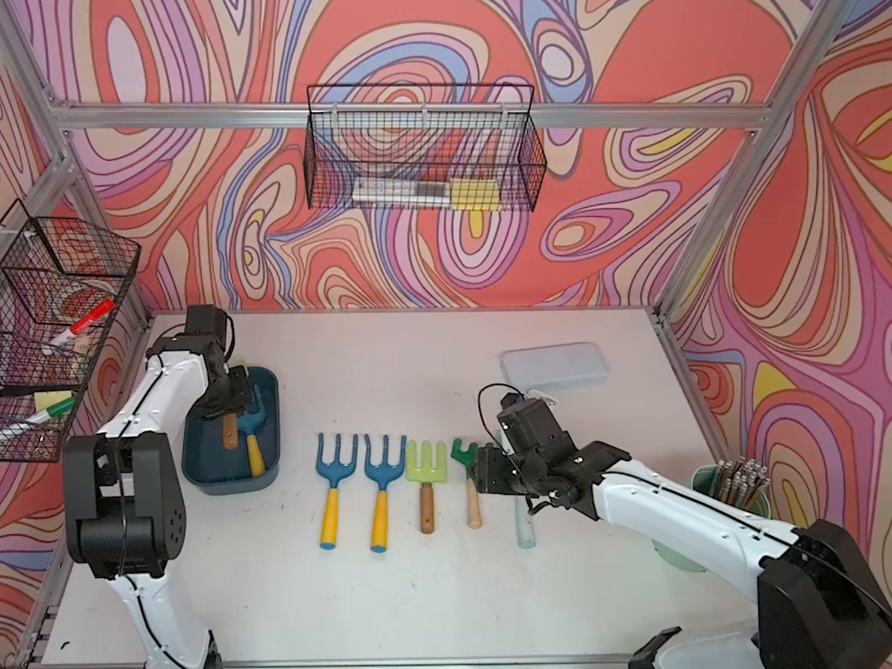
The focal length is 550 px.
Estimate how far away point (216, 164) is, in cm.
100.3
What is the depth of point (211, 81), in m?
0.896
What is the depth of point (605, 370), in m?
1.101
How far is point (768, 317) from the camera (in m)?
0.941
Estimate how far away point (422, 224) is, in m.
1.102
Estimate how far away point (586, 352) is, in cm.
112.8
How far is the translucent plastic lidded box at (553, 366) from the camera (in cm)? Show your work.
Opposite edges: (501, 372), (605, 359)
Real span ≈ 22.0 cm
Span in the image = √((605 - 501)² + (372 - 359)²) = 105 px
Distance from the camera = focal length × real span / span in the image = 550 × 22.0 / 105 = 115.2 cm
